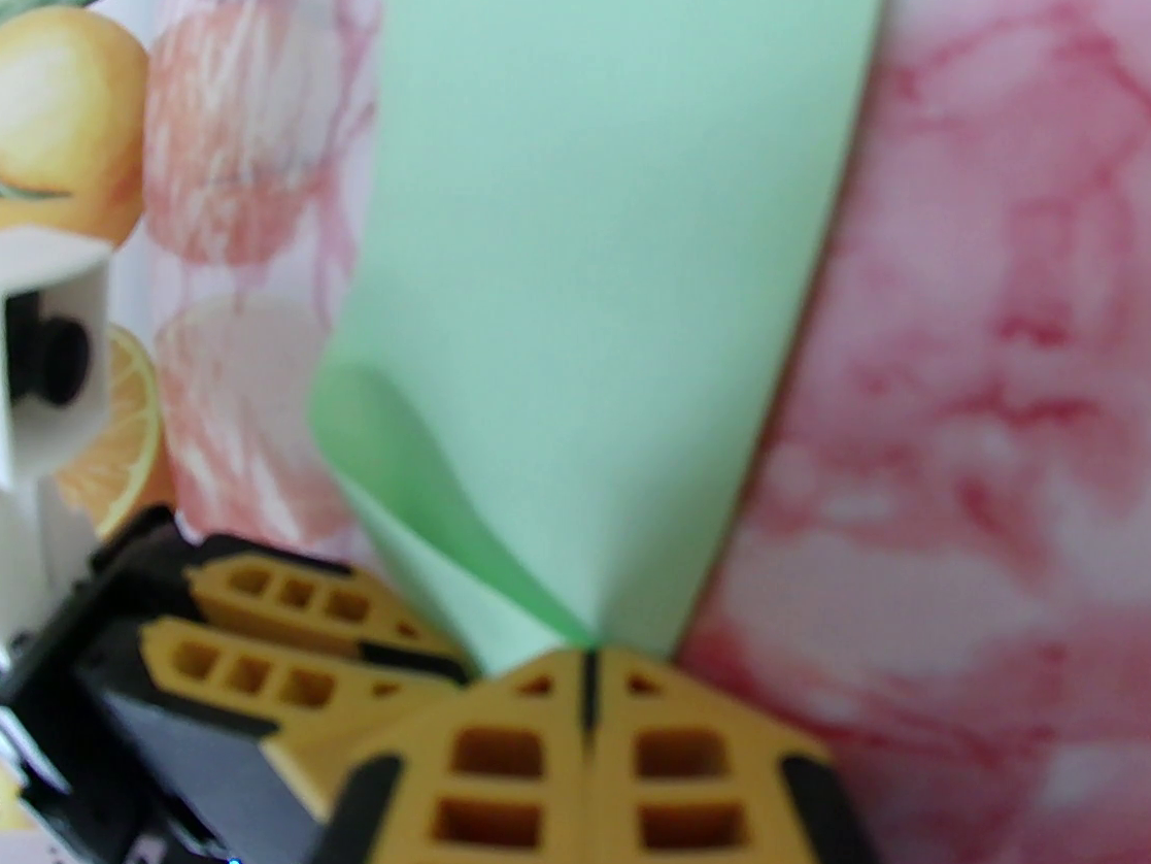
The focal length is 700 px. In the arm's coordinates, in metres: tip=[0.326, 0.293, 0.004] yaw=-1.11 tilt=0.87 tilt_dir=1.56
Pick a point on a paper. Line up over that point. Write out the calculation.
Paper: at (624, 47)
Where the gripper would land: (627, 688)
Offset right in the image ≈ 0.005 m
Offset up in the image ≈ 0.086 m
Image right, in the arm's axes = (cos(yaw), sin(yaw)) = (cos(-1.11), sin(-1.11)) = (0.445, -0.896)
Image up, in the arm's axes = (-sin(yaw), cos(yaw)) = (0.896, 0.445)
Move = offset right × image right + offset up × image up = 0.005 × (0.445, -0.896) + 0.086 × (0.896, 0.445) = (0.079, 0.034) m
Goal = tip + move = (0.326, 0.293) + (0.079, 0.034) = (0.405, 0.327) m
Distance to move = √(0.079² + 0.034²) = 0.086 m
Lined up before the move (within 0.02 m)? 0.086 ≥ 0.02, so no
